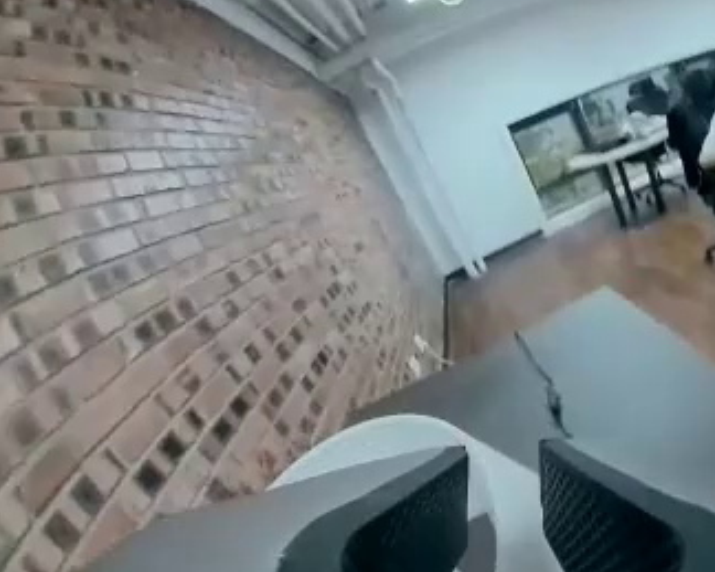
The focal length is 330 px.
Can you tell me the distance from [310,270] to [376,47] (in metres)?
2.169

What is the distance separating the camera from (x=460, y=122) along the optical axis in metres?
2.942

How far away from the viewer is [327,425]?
995 millimetres

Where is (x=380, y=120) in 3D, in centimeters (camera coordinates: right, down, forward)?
(14.7, -161.6, 314.6)

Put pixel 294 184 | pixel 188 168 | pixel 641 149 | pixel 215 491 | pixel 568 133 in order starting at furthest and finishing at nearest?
pixel 568 133, pixel 641 149, pixel 294 184, pixel 188 168, pixel 215 491

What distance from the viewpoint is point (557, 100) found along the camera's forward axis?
2.643 m

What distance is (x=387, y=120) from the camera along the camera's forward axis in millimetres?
3132

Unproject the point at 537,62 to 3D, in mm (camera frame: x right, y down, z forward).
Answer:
(1599, -2257, 2569)

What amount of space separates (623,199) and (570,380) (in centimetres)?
309.8

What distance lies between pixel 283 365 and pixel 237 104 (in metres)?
1.037

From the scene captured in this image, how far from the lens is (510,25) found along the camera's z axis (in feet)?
8.229

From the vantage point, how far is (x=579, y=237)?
2613mm

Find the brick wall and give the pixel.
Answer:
(47,188)

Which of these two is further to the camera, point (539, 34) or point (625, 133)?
point (539, 34)

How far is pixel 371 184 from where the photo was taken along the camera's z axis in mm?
2638

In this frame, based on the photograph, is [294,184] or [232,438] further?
[294,184]

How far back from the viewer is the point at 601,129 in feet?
8.861

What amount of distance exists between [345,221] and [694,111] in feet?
6.553
